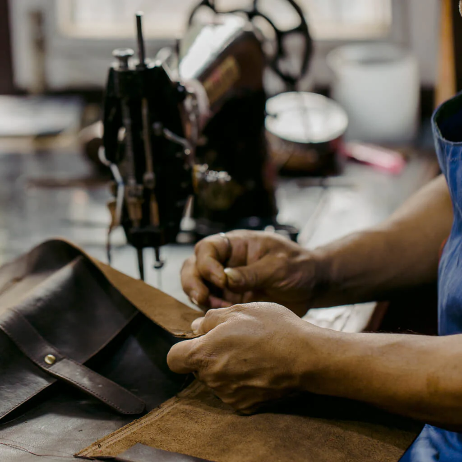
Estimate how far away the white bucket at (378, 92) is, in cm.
235.9
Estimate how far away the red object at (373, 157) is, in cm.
220.1
